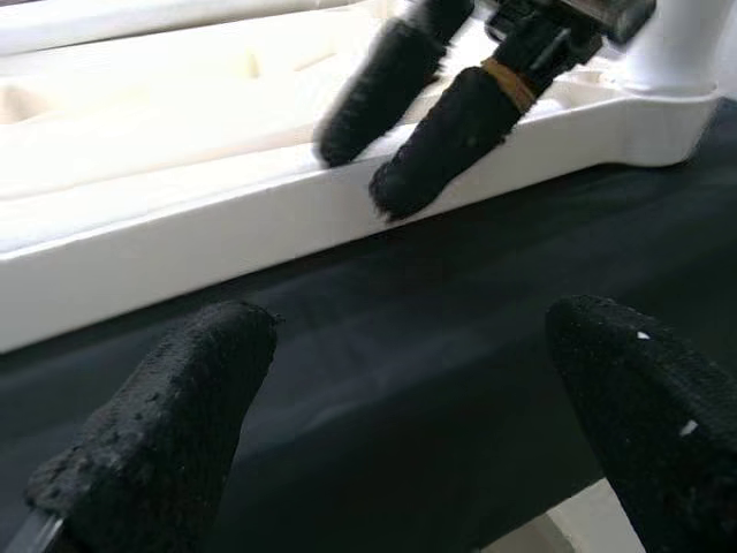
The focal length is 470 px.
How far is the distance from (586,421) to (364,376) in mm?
83

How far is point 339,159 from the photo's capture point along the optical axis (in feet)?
0.60

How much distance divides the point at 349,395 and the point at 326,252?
69 millimetres

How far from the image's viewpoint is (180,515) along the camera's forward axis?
0.208ft

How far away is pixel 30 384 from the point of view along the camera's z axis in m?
0.15

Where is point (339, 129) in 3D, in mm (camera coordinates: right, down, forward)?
(-13, -57, 181)

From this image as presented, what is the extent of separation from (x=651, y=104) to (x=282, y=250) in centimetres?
20.8

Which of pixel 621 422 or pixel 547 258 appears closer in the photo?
pixel 621 422

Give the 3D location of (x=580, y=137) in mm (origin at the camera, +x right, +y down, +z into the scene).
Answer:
(108, -73, 243)

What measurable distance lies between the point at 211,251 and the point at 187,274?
0.01 m

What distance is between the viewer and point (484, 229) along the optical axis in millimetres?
214

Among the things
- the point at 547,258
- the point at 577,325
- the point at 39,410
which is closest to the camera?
the point at 577,325

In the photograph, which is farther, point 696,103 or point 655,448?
point 696,103

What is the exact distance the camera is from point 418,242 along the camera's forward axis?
20.4cm

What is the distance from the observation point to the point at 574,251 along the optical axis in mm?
205

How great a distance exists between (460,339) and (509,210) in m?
0.09

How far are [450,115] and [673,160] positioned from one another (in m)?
0.17

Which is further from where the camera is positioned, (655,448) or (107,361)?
(107,361)

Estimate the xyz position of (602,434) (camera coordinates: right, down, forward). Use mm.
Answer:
(40, 28, 82)

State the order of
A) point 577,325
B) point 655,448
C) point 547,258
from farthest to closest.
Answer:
point 547,258 > point 577,325 > point 655,448

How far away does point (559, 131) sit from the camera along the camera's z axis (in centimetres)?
23.3

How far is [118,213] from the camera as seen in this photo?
16.6 centimetres

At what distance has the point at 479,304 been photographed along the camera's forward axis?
181 mm
